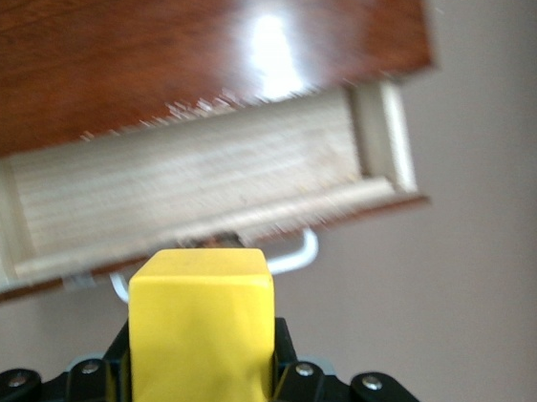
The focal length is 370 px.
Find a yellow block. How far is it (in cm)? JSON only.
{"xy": [203, 302], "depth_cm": 13.1}
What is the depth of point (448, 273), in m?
0.484
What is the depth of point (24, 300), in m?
0.441
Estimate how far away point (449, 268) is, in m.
0.484
